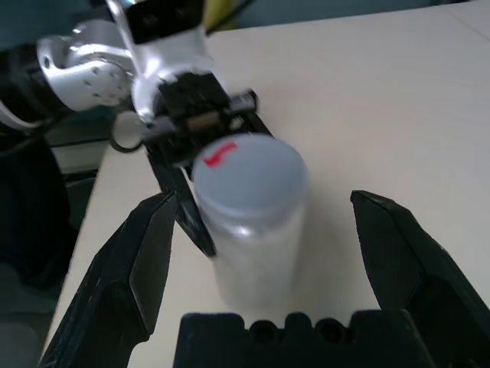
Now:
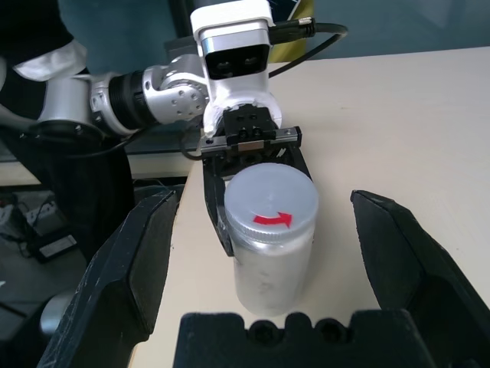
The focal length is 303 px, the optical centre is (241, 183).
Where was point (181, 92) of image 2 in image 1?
[94, 69]
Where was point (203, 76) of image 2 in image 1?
[121, 45]
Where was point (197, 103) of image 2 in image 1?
[118, 81]
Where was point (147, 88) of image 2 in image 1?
[47, 66]
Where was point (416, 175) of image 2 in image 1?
[370, 145]
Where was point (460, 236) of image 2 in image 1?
[421, 205]
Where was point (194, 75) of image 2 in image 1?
[108, 47]
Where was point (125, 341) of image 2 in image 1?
on the gripper
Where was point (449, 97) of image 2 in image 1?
[391, 62]
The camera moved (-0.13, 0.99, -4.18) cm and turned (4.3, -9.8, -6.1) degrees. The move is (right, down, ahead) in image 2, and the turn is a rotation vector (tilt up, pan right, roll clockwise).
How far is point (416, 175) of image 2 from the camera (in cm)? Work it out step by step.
Same point in image 1: (370, 145)
Lens distortion: small
Corrected for the turn = (370, 145) rotated by (-4.3, 9.8, 6.1) degrees = (438, 183)
Parallax in x = 438 - 416 = 22 px
Pixels from centre = 438 - 241 = 197 px
Depth = (focal length · move right - pixels from centre · move ahead) / parallax = (303 · (-0.13) - 197 · (-4.18)) / 22 = (-39.39 - (-823.46)) / 22 = 784.07 / 22 = 35.6 cm
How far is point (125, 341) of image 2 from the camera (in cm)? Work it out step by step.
Same point in image 1: it moves with the camera, so can't triangulate
Estimated depth ≈ 8.1 cm
